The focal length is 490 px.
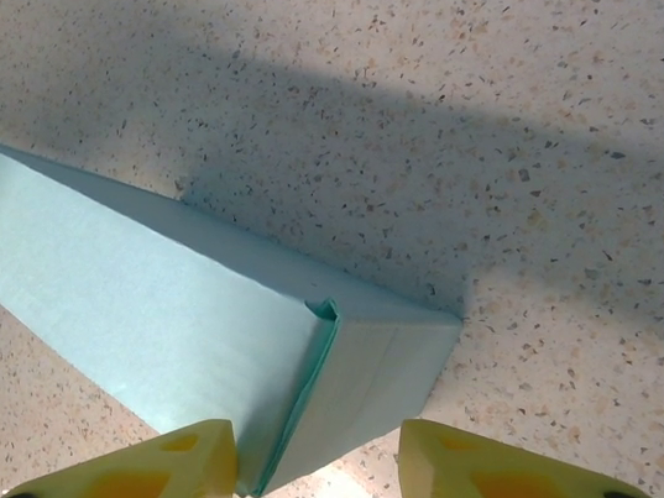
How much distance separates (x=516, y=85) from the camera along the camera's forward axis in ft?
0.588

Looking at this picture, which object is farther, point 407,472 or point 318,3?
point 318,3

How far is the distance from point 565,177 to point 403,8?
0.098 m

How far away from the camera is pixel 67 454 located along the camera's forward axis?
270mm

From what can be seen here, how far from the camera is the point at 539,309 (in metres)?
0.166

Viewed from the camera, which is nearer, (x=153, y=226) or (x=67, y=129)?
(x=153, y=226)

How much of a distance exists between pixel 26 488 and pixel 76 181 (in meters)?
0.103

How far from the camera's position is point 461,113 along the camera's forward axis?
18.7 centimetres

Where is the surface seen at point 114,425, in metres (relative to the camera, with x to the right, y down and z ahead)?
(-0.119, 0.097, 0.255)

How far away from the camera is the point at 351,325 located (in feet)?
0.308

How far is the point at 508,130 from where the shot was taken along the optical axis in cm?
17.8

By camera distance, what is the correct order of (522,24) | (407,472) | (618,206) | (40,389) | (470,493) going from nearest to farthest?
(470,493), (407,472), (618,206), (522,24), (40,389)

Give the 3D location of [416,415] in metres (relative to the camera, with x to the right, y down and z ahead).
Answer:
(0.030, 0.060, 0.174)

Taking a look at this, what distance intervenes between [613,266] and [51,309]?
0.169 m

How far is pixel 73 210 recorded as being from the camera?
0.127 metres

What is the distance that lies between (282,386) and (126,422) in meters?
0.201

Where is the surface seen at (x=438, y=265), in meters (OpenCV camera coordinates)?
(0.040, 0.006, 0.184)

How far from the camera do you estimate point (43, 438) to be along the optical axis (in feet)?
0.926

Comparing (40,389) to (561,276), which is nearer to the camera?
(561,276)

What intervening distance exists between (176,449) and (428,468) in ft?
0.132

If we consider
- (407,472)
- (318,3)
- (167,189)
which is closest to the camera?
(407,472)

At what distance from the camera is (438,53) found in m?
0.194

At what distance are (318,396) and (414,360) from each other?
0.055 m
